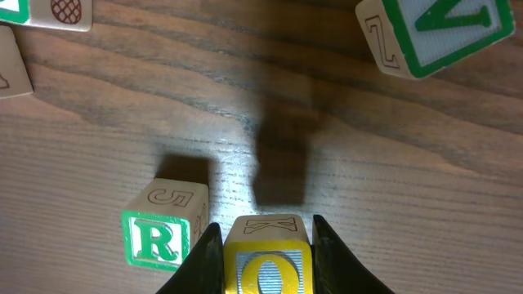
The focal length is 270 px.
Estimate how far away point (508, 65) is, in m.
0.105
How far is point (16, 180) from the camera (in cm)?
14.8
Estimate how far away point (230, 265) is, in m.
0.086
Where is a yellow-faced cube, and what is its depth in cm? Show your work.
Pixel: (267, 247)
Endpoints: (224, 254), (310, 254)
Size in pixels = 310 - 224 = 86 px
Physical size ≈ 2.8 cm
Distance = focal length * physical size / size in pixels = 270 * 2.8 / 86 = 8.8 cm
